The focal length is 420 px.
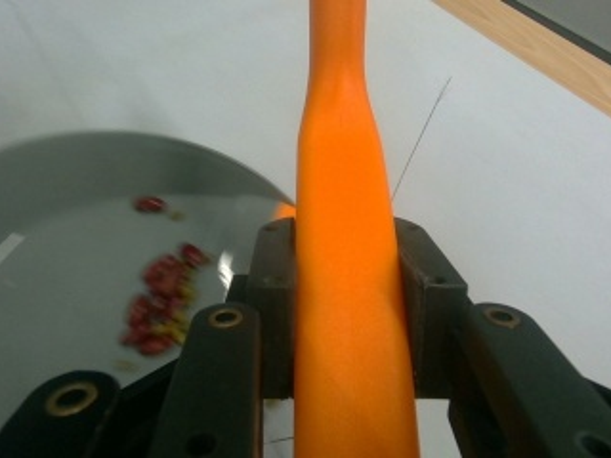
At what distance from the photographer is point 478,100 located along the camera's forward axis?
0.284 metres

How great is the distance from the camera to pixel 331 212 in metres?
0.095

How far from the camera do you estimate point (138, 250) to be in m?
0.203

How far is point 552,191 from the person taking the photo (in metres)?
0.244

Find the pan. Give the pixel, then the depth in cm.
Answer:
[12,266], 19.3 cm

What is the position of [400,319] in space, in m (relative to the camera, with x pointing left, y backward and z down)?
(-0.019, -0.082, 0.018)

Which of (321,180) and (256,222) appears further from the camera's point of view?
(256,222)

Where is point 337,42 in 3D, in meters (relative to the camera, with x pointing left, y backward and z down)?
(-0.009, -0.119, -0.054)

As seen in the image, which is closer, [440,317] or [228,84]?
[440,317]

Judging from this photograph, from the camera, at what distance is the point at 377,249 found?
9.0 cm

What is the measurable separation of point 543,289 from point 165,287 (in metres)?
0.185

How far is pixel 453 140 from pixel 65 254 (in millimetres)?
228

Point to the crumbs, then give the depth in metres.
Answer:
(159, 306), 0.188 metres

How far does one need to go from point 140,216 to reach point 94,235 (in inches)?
0.93

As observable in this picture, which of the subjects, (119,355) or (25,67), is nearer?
(119,355)

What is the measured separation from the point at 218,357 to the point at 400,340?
0.036 meters

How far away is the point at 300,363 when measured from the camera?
0.079 meters

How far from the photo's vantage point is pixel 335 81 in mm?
122

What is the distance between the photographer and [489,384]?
61mm
